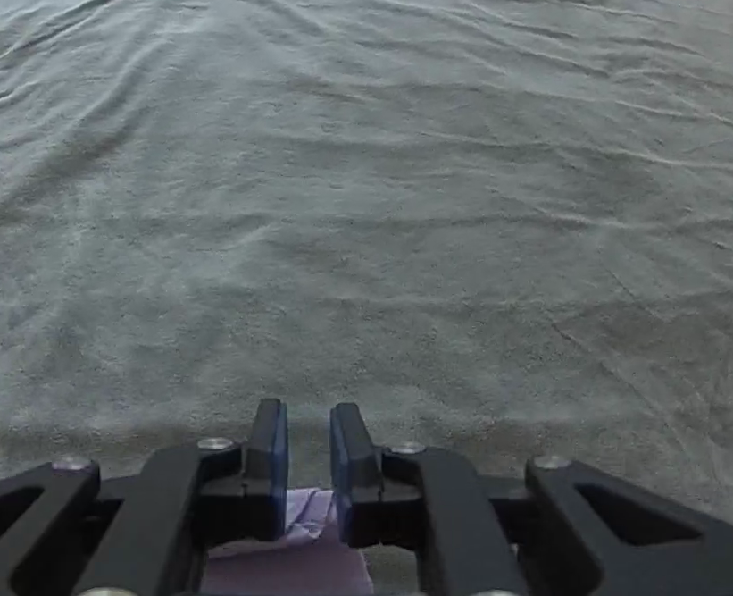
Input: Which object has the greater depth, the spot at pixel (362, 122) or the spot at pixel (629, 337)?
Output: spot at pixel (362, 122)
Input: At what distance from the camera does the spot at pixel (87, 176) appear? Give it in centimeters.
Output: 30.9
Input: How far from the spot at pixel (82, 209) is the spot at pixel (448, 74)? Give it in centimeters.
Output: 24.8
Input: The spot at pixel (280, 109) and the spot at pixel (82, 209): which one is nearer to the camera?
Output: spot at pixel (82, 209)
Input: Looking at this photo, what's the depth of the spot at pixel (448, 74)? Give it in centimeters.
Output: 41.6
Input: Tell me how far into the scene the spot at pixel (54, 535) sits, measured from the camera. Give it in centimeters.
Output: 7.0
